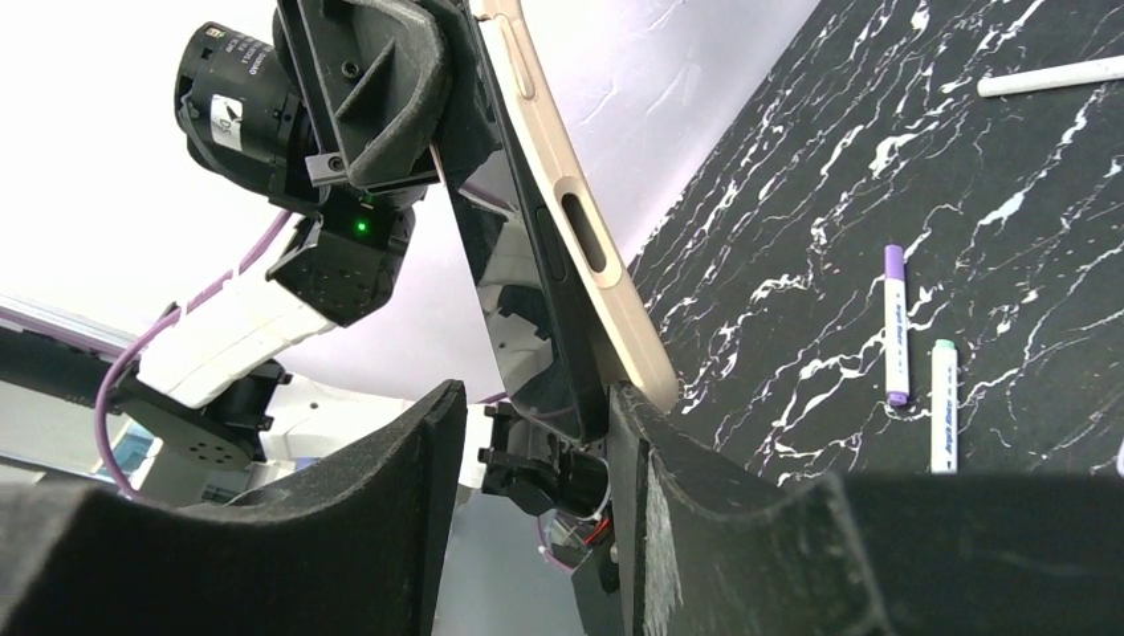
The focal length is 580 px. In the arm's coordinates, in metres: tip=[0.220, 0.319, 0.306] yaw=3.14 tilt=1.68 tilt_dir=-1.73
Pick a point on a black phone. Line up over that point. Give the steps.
Black phone: at (524, 305)
Where the gripper would land: (542, 396)
Gap right in the picture ≈ 0.014 m, after correcting for the viewing angle (in raw pixels, the point is left of the landing spot)
Gap up in the picture ≈ 0.012 m
Picture right, in the arm's axes = (cos(yaw), sin(yaw)) = (cos(3.14), sin(3.14)) = (-1.000, 0.002)
Picture up, in the arm's axes = (-sin(yaw), cos(yaw)) = (-0.002, -1.000)
Move = gap right × picture right + gap up × picture up = 0.014 × (-1.000, 0.002) + 0.012 × (-0.002, -1.000) = (-0.014, -0.012) m
New position = tip + move = (0.220, 0.319) + (-0.014, -0.012) = (0.206, 0.307) m
Length of the move = √((-0.014)² + (-0.012)²) = 0.018 m
Lined up already (within 0.02 m)? 0.018 < 0.02, so yes
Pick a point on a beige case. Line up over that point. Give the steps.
Beige case: at (583, 252)
Where the gripper would land: (542, 396)
Gap right in the picture ≈ 0.038 m
Gap up in the picture ≈ 0.008 m
Picture right, in the arm's axes = (cos(yaw), sin(yaw)) = (cos(3.14), sin(3.14)) = (-1.000, 0.002)
Picture up, in the arm's axes = (-sin(yaw), cos(yaw)) = (-0.002, -1.000)
Move = gap right × picture right + gap up × picture up = 0.038 × (-1.000, 0.002) + 0.008 × (-0.002, -1.000) = (-0.038, -0.008) m
New position = tip + move = (0.220, 0.319) + (-0.038, -0.008) = (0.182, 0.311) m
Length of the move = √((-0.038)² + (-0.008)²) = 0.039 m
Lined up already (within 0.02 m)? 0.039 ≥ 0.02, so no
